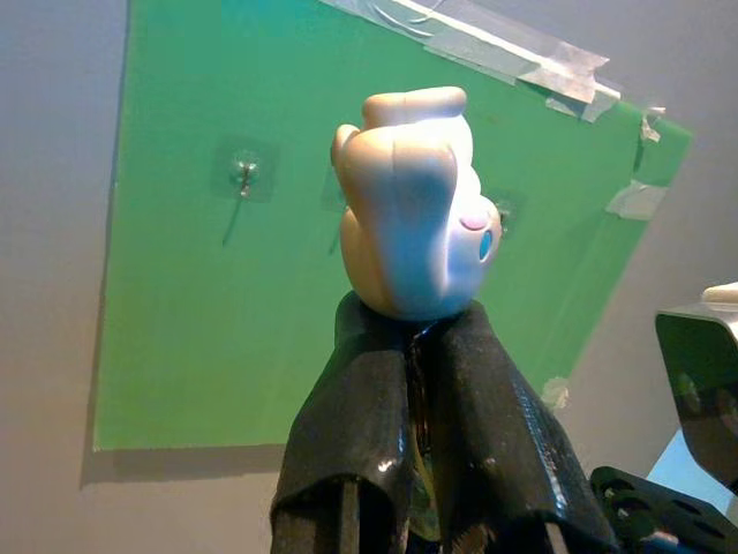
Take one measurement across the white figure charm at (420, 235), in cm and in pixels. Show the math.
Actual size ~ 3.6 cm
Edges: (404, 94), (430, 318)
Apparent size = sqrt((430 - 404)**2 + (318 - 94)**2) = 226 px
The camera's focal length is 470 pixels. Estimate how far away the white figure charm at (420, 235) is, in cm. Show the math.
Depth = focal length * actual size / apparent size = 470 * 3.6 / 226 = 7.5 cm
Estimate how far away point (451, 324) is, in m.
0.078
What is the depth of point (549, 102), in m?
0.448
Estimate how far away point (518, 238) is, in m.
0.505
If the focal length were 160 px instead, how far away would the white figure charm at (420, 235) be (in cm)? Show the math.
Depth = focal length * actual size / apparent size = 160 * 3.6 / 226 = 2.5 cm
